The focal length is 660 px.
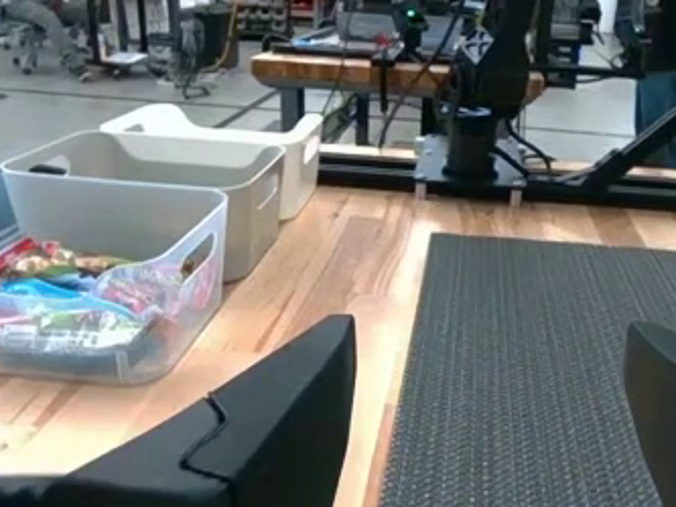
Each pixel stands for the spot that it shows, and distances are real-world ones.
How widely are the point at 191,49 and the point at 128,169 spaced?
4267 millimetres

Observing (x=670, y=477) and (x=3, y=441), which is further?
(x=3, y=441)

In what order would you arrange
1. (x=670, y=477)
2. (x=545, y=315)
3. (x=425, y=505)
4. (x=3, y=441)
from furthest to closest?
1. (x=545, y=315)
2. (x=3, y=441)
3. (x=425, y=505)
4. (x=670, y=477)

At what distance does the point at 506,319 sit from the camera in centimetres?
49.4

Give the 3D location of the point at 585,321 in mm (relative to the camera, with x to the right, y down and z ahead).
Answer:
(192, 53, 487)

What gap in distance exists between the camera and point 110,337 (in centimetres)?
41.5

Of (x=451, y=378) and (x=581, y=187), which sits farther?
(x=581, y=187)

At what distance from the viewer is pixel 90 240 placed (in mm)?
543

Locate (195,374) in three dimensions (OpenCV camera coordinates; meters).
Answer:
(-0.088, 0.077, 0.440)

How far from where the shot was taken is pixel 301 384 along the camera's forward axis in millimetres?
81

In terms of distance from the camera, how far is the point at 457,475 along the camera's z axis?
1.126 ft

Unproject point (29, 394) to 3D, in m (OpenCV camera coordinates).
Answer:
(-0.179, 0.083, 0.424)

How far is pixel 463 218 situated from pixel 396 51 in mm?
1188

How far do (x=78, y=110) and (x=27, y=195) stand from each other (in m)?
3.797

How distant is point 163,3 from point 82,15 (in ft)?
1.715

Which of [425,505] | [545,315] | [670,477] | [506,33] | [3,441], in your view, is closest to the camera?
[670,477]

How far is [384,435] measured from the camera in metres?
0.376

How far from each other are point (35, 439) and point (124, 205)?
195 millimetres

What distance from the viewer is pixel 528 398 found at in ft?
1.315

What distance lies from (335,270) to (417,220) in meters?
0.151

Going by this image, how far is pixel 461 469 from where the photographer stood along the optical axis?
348 millimetres

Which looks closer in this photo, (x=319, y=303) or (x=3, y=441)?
(x=3, y=441)

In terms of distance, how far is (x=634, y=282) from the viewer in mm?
544
